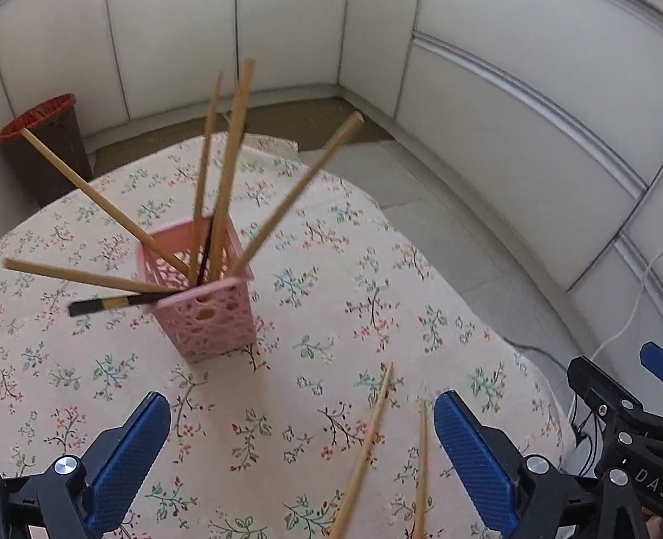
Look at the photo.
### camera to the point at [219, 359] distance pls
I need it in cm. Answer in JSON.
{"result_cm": 27.6}

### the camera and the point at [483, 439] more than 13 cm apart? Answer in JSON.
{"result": false}

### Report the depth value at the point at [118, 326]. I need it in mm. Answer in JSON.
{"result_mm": 280}

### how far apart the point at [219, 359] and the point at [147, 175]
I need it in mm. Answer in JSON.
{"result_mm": 311}

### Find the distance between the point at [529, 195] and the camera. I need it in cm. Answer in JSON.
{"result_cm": 66.2}

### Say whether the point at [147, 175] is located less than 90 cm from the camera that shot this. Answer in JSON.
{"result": true}

